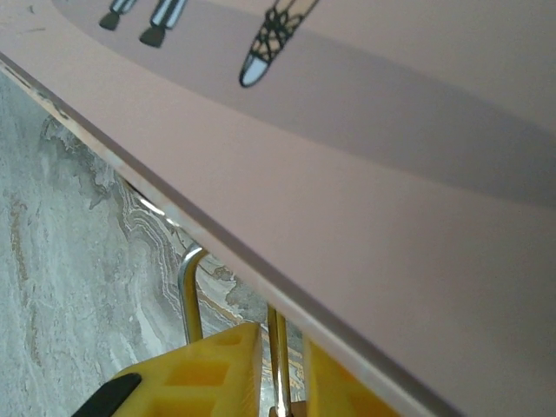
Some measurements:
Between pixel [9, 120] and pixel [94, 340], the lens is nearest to pixel [94, 340].
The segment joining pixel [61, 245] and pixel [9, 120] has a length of 14.7 centimeters.
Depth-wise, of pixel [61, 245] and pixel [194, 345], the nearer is pixel [194, 345].
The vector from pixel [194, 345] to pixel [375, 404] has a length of 4.0 centimeters.
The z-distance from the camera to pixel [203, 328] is 13.9 centimeters.
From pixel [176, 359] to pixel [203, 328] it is 7.2 centimeters.
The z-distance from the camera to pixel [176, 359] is 7.0 centimeters.
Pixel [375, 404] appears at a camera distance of 5.9 centimeters.
